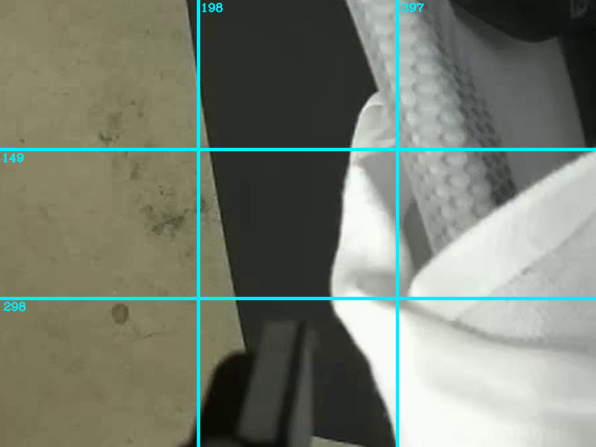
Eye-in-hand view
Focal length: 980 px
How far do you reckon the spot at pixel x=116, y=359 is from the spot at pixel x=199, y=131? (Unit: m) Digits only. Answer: 0.43
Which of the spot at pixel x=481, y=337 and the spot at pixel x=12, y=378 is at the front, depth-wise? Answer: spot at pixel x=481, y=337
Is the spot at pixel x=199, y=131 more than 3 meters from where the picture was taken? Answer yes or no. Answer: No.
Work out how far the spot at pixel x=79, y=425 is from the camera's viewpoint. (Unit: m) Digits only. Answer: 1.69
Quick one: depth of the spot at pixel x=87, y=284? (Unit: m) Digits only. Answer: 1.61
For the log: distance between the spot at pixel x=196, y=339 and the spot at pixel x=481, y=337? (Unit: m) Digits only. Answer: 1.35
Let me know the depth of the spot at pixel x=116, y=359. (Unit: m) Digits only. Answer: 1.62
